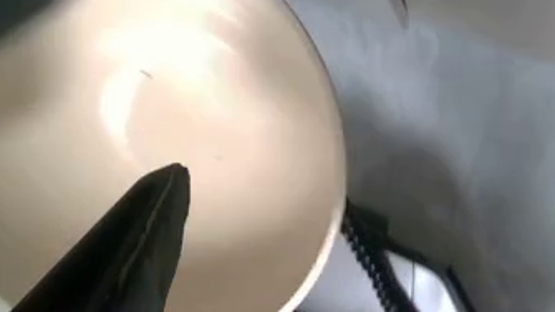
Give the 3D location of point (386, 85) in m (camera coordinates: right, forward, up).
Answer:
(0.145, 0.707, 0.093)

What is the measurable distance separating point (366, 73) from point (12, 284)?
0.606 metres

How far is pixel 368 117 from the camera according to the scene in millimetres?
716

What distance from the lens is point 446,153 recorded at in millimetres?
675

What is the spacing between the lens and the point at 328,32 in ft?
2.424

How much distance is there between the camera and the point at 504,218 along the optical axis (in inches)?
25.39

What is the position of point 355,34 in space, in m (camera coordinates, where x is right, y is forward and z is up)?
(0.105, 0.724, 0.161)

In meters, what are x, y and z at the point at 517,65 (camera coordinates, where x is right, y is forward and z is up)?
(0.296, 0.641, 0.112)

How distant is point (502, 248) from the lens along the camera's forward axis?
0.645m

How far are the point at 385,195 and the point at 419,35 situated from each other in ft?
0.691

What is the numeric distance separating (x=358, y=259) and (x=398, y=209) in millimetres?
240

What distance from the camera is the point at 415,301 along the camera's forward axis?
0.468m

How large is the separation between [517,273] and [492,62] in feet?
0.872

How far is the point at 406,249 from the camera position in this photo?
19.00 inches

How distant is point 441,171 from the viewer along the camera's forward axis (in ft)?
2.222

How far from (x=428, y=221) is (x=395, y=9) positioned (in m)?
0.286

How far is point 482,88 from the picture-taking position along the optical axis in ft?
2.160

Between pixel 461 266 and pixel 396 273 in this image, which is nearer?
pixel 396 273

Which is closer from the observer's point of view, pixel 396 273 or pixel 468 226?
pixel 396 273

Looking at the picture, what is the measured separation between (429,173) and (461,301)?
246mm

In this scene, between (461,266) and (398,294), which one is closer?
(398,294)
